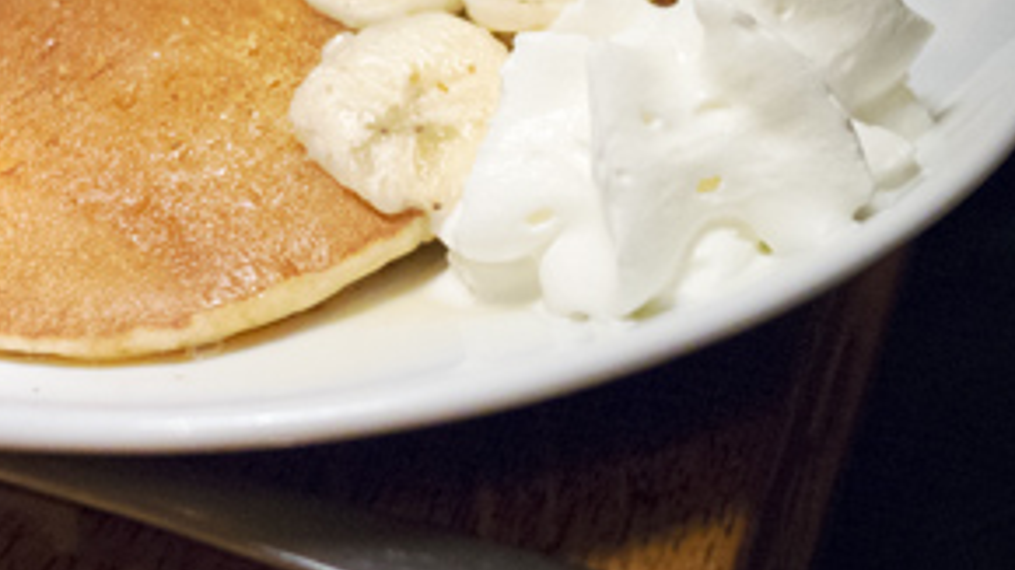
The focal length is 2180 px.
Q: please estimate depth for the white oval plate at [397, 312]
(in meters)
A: about 0.30 meters
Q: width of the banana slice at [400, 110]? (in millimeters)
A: about 31 millimeters
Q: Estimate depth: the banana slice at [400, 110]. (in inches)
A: about 12 inches
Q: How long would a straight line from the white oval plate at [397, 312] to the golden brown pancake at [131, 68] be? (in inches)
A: about 2 inches
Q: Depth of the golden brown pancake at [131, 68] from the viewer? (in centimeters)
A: about 33 centimeters
